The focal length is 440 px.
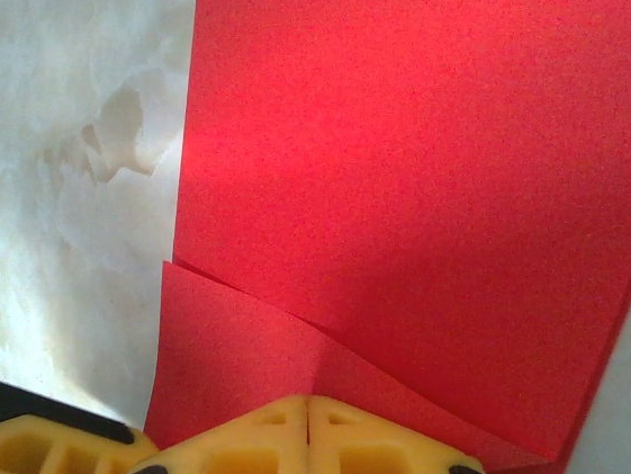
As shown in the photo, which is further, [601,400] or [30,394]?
[30,394]

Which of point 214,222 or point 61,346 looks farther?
point 61,346

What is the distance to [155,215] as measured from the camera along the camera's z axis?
0.127 meters

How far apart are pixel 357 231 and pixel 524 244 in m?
0.029

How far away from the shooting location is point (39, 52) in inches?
6.70

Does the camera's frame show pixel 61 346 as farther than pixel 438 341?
Yes

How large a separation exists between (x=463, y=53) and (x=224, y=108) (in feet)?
0.186

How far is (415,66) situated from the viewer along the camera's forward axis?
0.245 feet

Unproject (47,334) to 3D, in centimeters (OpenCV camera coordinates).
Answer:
(-11.7, 4.3, 18.7)

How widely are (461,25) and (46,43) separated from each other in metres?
0.162

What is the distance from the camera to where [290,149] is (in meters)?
0.092

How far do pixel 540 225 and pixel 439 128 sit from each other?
0.072 ft

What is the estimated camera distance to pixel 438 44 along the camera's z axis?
7.2 centimetres

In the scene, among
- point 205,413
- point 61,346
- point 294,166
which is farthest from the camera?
point 61,346

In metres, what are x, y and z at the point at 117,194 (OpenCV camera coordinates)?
(-0.064, -0.014, 0.140)

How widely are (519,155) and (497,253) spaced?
0.015 m

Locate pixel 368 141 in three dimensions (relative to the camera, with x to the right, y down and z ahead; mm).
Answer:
(9, -17, 81)

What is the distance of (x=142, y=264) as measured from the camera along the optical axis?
0.134 meters

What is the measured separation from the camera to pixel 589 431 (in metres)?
0.062

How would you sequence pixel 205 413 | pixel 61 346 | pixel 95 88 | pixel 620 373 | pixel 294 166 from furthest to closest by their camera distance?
1. pixel 61 346
2. pixel 95 88
3. pixel 205 413
4. pixel 294 166
5. pixel 620 373

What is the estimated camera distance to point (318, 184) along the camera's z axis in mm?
88

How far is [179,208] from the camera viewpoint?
11.9 cm
